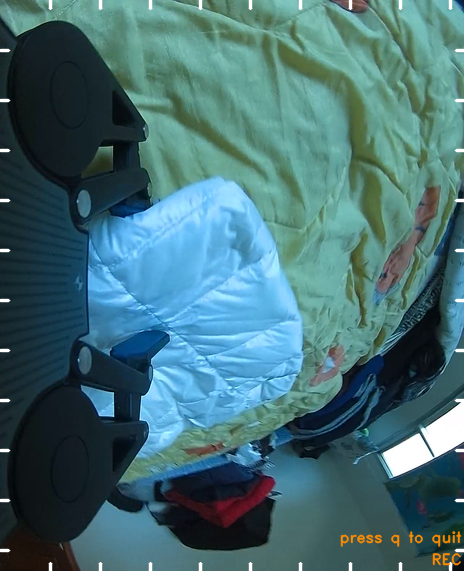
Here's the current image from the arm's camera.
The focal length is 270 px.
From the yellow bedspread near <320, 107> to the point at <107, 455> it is 20.0 cm.
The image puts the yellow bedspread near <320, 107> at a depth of 13.4 cm.
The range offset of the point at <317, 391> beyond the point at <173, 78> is 35.6 cm.
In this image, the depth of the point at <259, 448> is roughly 76.4 cm.
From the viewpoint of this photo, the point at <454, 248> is 40.8 cm away.
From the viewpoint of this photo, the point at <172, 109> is 11.5 cm away.
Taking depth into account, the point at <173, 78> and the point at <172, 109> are 1.8 cm apart.
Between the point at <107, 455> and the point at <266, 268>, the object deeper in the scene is the point at <266, 268>.
